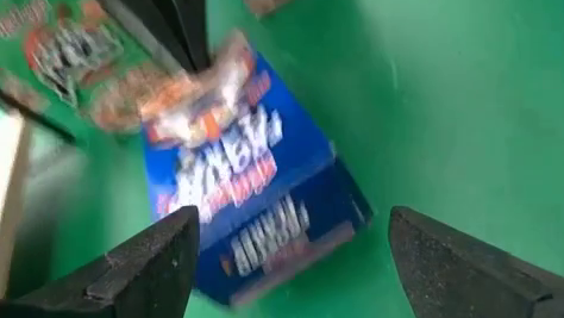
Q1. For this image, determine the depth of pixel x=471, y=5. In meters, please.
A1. 0.200

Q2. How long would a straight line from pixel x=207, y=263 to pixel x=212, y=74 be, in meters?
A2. 0.107

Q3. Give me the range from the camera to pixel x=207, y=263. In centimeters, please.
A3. 13.5

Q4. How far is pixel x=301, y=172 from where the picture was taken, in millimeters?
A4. 133

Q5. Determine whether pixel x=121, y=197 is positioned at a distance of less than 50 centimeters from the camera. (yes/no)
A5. yes

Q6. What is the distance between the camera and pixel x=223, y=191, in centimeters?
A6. 14.4

